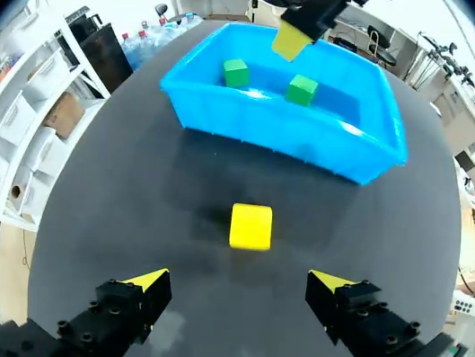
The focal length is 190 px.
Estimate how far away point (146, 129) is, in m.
0.21
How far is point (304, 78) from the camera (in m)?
0.18
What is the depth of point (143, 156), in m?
0.20
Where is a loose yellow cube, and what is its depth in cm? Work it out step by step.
Position in the image: (251, 227)
Edge pixels: (249, 249), (253, 205)
Size in pixels = sqrt((253 - 249)^2 + (249 - 205)^2) = 44 px
True size ≈ 3.3 cm
Depth = focal length * true size / size in pixels = 190 * 3.3 / 44 = 14.2 cm
